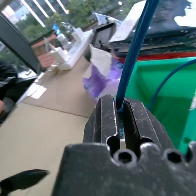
sensor-to-surface at (23, 102) distance (inches): 27
line length the surface at (23, 102) to the surface at (154, 122) (inches): 28
farthest of the surface at (154, 122) and the surface at (91, 168): surface at (154, 122)
the surface at (116, 50) depth (inches): 14
additional distance the surface at (57, 80) beyond the surface at (94, 55) (inches): 11
3D dist the surface at (91, 168) to the surface at (116, 50) (inches): 14
d(the surface at (104, 135), the surface at (57, 80)) (inches): 23
